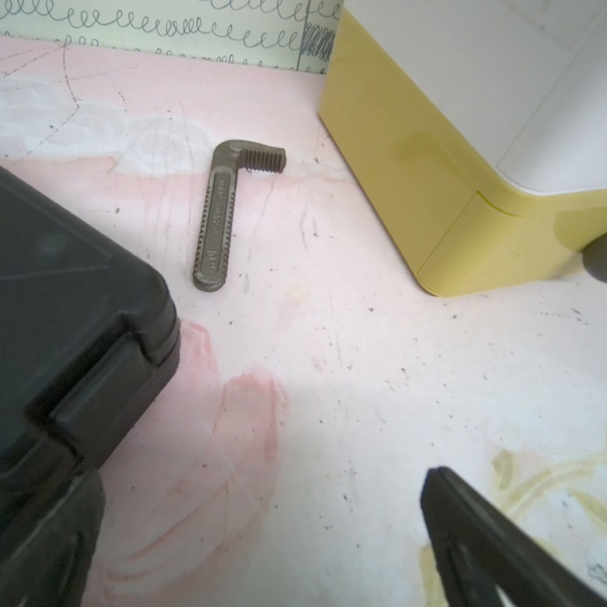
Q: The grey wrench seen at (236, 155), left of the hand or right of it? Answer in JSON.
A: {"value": "left"}
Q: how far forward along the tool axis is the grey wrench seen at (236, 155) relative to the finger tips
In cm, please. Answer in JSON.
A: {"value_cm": 19.1}
